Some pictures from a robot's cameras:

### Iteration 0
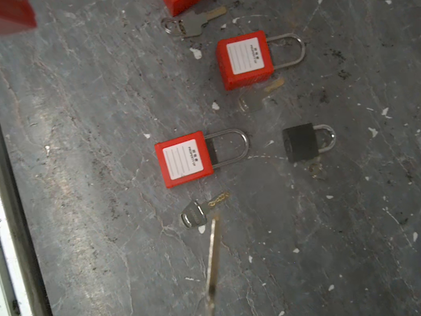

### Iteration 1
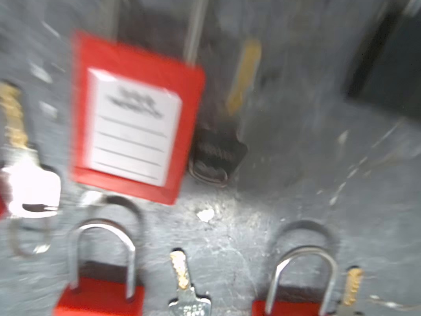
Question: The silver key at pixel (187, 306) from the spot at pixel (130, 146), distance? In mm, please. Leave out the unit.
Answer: 93

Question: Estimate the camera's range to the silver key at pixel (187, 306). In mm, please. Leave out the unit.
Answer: 137

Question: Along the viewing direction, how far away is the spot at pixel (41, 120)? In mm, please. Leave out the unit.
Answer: 107

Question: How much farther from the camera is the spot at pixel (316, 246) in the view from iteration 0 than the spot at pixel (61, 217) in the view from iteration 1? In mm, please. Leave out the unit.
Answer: 142

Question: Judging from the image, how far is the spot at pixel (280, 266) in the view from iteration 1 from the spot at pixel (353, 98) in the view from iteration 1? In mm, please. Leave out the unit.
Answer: 77

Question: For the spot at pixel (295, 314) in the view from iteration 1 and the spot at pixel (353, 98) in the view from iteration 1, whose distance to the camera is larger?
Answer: spot at pixel (295, 314) in the view from iteration 1

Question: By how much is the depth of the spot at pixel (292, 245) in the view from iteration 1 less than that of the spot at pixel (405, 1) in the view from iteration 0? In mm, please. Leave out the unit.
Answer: 184

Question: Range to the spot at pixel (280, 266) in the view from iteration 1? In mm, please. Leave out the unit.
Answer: 127

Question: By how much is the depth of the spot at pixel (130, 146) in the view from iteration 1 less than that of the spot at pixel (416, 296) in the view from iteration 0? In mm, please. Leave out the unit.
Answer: 181

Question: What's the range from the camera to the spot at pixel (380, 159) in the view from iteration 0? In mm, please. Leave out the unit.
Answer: 285

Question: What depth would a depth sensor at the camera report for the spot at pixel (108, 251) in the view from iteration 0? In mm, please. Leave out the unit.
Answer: 237

